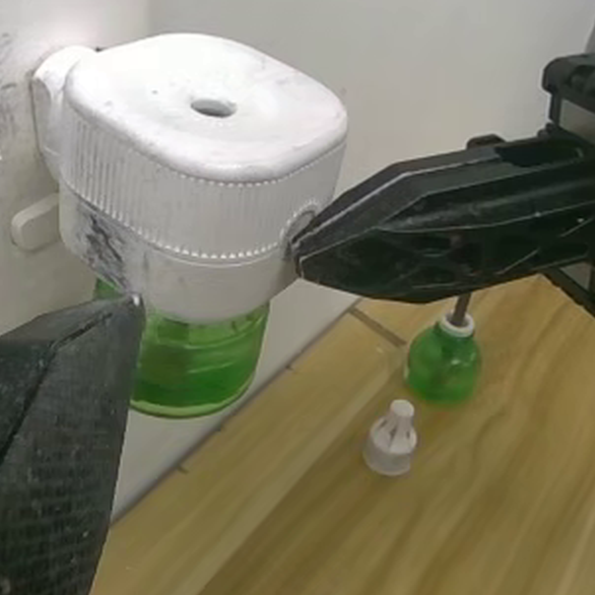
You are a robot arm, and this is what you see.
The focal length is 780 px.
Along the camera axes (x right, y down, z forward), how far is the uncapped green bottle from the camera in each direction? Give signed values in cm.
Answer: (5.2, 6.1, 43.2)
